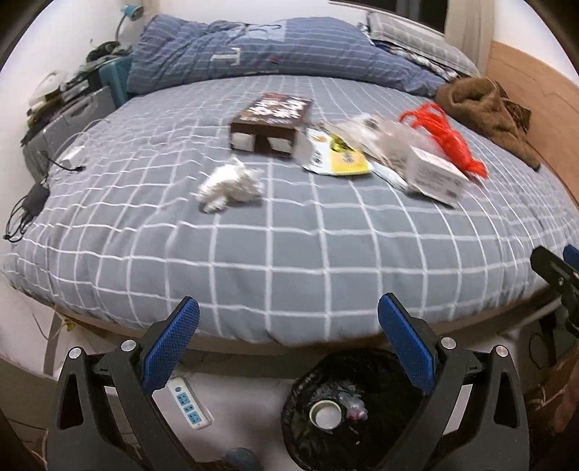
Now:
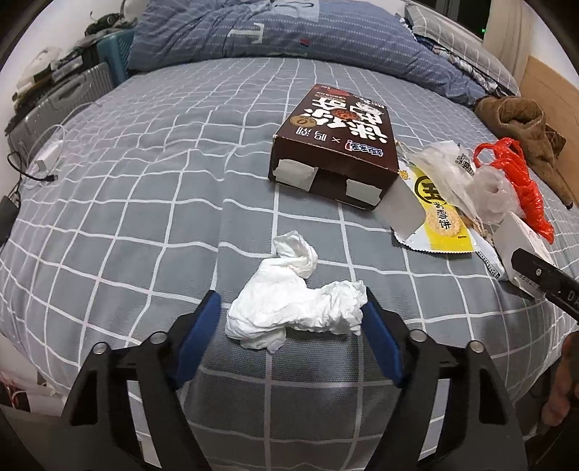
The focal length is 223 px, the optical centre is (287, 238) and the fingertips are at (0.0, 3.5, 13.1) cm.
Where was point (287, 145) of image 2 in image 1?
[236, 125]
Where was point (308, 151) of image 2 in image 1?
[246, 127]
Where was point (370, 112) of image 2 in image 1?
[295, 104]
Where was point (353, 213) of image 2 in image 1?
[279, 159]
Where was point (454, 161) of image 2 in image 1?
[365, 125]
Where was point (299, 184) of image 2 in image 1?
[246, 147]
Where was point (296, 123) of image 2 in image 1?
[242, 114]
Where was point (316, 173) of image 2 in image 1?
[255, 139]
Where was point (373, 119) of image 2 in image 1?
[295, 107]
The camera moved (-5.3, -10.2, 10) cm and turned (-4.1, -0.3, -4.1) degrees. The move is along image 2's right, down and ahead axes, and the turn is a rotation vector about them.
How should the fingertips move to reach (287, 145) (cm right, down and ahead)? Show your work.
Same point in image 1: (236, 125)
Lens distortion: too large to triangulate
Depth by eye ≈ 14.2 cm
Right of the camera ≈ 0.0 cm
Down from the camera ≈ -6.3 cm
From the fingertips = (right, down, depth) − fingertips = (0.0, -6.3, 14.2) − (0.0, 3.5, 13.1) = (0.0, -9.8, 1.1) cm
Between the fingers? no
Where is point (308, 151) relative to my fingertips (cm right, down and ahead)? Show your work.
Same point in image 1: (246, 127)
Lens distortion: too large to triangulate
Depth by eye ≈ 14.2 cm
Right of the camera ≈ 1.4 cm
Down from the camera ≈ -5.9 cm
From the fingertips = (right, down, depth) − fingertips = (1.4, -5.9, 14.2) − (0.0, 3.5, 13.1) = (1.4, -9.4, 1.1) cm
Between the fingers? no
